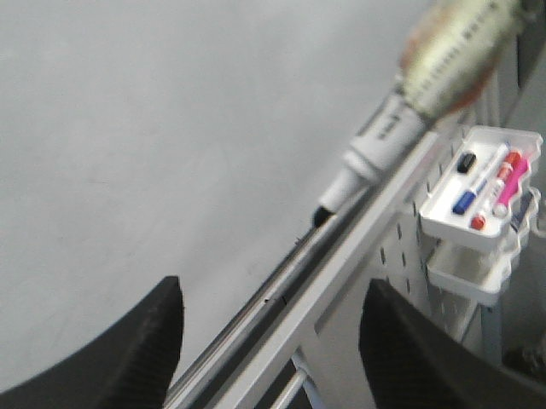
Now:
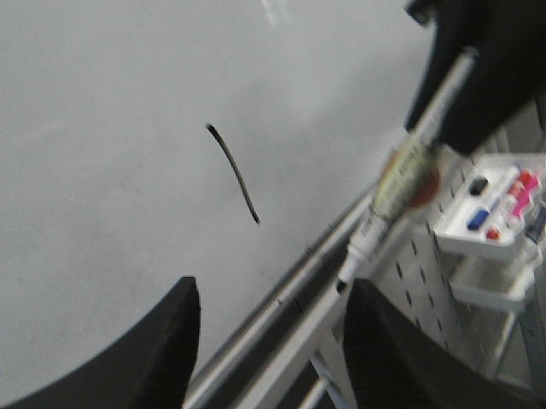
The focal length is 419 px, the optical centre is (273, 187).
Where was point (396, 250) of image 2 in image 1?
[382, 235]
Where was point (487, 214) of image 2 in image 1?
[473, 197]
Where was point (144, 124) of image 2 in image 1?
[123, 101]
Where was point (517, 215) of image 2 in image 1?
[504, 203]
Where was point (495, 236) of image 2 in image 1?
[480, 224]
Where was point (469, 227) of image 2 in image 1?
[454, 211]
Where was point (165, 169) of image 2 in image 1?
[147, 156]
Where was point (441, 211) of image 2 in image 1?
[428, 191]
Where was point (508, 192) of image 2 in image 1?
[496, 174]
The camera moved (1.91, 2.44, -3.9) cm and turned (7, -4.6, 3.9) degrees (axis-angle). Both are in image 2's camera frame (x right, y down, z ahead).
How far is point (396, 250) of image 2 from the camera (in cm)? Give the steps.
Same point in image 1: (382, 235)
Lens distortion: small
Corrected for the turn = (382, 235) rotated by (-7, 4.6, -3.9) degrees = (426, 281)
Disparity in y = 281 - 250 = 31 px
Pixels from centre = 281 - 187 = 94 px
Depth = (focal length × move down - pixels from centre × move ahead) / disparity = (419 × 2.44 - 94 × (-3.9)) / 31 = (1022.36 - (-366.6)) / 31 = 1388.96 / 31 = 44.8 cm
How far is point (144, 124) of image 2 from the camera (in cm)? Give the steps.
Same point in image 1: (123, 101)
Lens distortion: small
Corrected for the turn = (123, 101) rotated by (-7, 4.6, -3.9) degrees = (158, 164)
Disparity in y = 164 - 124 = 40 px
Pixels from centre = 164 - 187 = -23 px
Depth = (focal length × move down - pixels from centre × move ahead) / disparity = (419 × 2.44 - (-23) × (-3.9)) / 40 = (1022.36 - 89.7) / 40 = 932.66 / 40 = 23.3 cm
